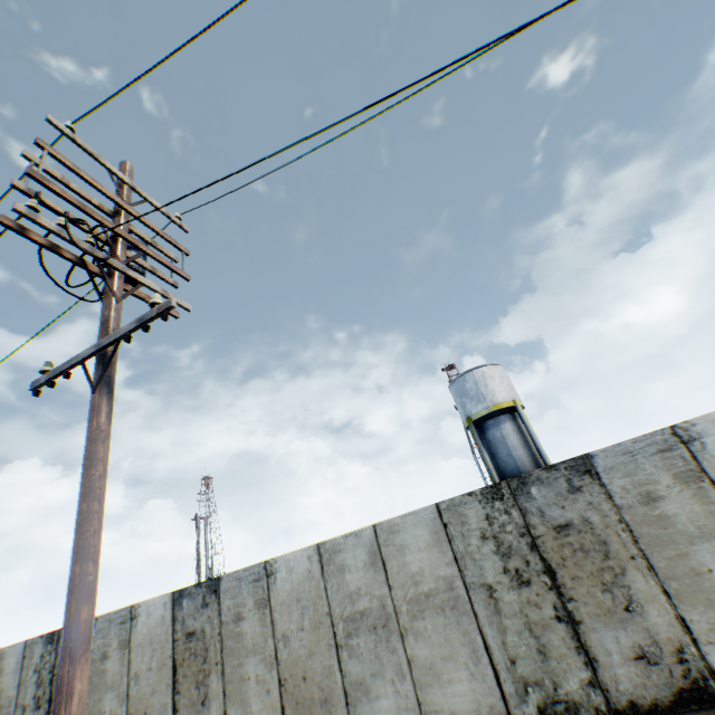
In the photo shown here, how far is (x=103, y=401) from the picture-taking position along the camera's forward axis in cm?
388

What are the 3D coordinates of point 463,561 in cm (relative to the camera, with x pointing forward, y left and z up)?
(569, -168, -324)

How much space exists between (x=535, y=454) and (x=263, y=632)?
19994 mm

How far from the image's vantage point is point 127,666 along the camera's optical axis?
7500 mm

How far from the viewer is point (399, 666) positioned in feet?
18.1

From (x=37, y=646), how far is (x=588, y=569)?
12.4m

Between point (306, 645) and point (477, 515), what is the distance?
3.74 m

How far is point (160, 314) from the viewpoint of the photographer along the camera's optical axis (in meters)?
3.91

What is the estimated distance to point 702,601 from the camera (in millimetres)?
4469

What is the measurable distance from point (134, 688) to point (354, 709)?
4.94 m

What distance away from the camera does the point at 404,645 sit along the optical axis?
221 inches

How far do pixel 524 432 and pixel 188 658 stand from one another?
21.0 meters

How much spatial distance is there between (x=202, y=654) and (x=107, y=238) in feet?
25.1

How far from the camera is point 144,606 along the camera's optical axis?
788 centimetres

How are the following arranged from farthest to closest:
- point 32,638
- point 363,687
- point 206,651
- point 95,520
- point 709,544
1. point 32,638
2. point 206,651
3. point 363,687
4. point 709,544
5. point 95,520

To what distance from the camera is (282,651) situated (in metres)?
6.32

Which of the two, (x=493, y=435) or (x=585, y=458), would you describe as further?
(x=493, y=435)

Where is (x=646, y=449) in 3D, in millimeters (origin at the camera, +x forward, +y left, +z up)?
(5246, -4238, -1353)

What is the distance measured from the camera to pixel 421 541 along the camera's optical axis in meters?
6.04

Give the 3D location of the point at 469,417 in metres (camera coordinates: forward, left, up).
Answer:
(23.94, -7.52, -4.00)

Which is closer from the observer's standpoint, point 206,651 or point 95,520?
point 95,520

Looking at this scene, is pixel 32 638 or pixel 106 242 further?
pixel 32 638

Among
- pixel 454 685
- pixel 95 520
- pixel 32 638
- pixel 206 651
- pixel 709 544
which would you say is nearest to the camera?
pixel 95 520
